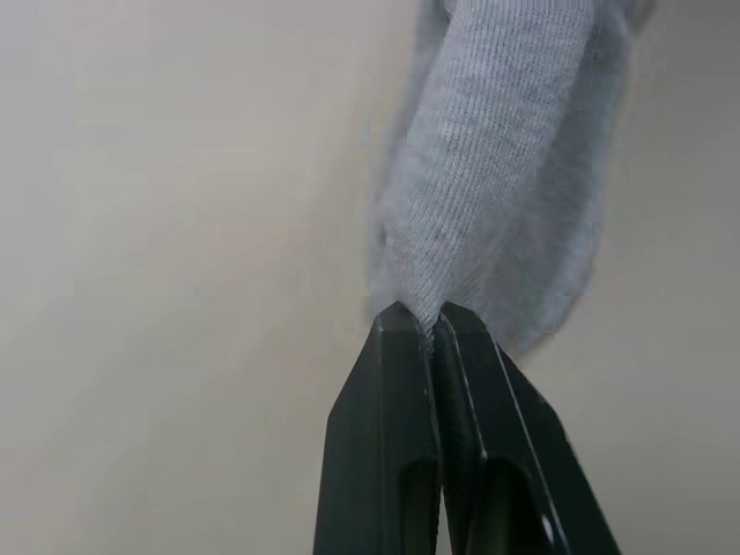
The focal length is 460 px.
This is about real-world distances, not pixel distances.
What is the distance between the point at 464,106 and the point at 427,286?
0.035 m

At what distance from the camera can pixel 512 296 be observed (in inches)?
4.62

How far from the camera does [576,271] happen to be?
0.119m

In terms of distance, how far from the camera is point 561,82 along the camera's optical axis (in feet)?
0.290

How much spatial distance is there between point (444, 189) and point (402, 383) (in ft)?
0.126

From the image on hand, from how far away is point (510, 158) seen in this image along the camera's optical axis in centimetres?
8.7

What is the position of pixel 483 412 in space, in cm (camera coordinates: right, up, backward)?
(1.6, -1.9, -6.2)

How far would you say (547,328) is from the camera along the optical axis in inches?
4.60

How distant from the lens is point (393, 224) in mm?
87

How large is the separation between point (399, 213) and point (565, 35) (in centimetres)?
4.8

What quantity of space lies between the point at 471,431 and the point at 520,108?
2.40 inches

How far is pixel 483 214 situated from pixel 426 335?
0.027 metres

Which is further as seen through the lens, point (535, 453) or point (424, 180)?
point (424, 180)

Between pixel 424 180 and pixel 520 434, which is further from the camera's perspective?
pixel 424 180

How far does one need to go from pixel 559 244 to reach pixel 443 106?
0.054m

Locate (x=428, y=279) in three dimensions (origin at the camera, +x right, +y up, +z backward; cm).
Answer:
(1.0, -0.1, -8.2)

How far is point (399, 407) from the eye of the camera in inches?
2.46

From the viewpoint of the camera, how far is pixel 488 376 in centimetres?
6.7

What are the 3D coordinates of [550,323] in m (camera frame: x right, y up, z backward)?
(0.047, -0.012, -0.117)

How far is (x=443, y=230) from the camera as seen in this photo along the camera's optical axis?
0.084 m
